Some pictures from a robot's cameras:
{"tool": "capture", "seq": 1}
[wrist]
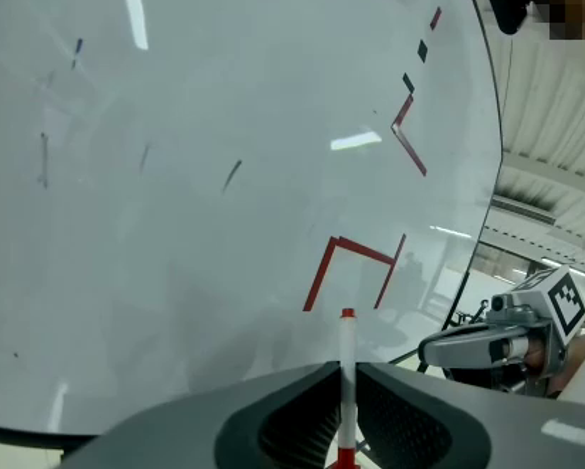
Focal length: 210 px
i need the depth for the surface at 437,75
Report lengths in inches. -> 9.4 in
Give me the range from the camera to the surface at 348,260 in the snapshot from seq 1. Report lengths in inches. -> 9.0 in
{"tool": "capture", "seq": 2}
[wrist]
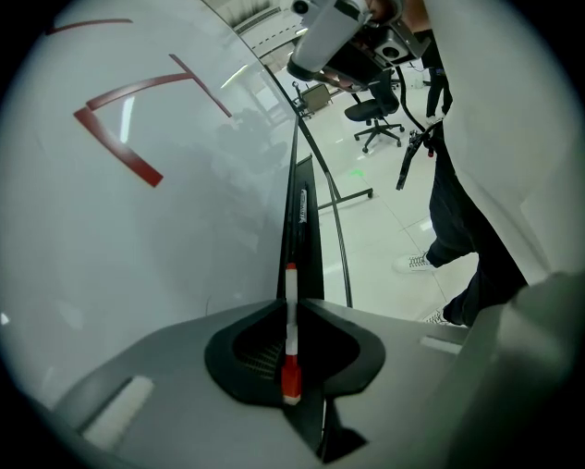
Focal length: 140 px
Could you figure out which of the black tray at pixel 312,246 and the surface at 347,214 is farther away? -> The surface at 347,214
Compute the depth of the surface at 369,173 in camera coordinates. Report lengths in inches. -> 53.3 in
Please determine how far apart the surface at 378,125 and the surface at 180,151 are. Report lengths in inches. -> 90.3 in
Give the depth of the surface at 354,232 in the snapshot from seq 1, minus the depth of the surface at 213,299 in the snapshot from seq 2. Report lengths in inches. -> 5.6 in
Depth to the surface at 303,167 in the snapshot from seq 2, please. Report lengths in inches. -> 10.6 in
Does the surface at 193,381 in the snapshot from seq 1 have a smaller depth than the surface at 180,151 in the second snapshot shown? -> No
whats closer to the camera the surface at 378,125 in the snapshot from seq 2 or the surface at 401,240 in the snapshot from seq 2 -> The surface at 401,240 in the snapshot from seq 2
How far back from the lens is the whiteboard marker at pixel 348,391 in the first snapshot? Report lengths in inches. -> 3.7 in
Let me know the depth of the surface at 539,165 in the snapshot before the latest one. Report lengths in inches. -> 57.1 in
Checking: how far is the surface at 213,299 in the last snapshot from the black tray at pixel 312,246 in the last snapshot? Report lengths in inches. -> 4.5 in
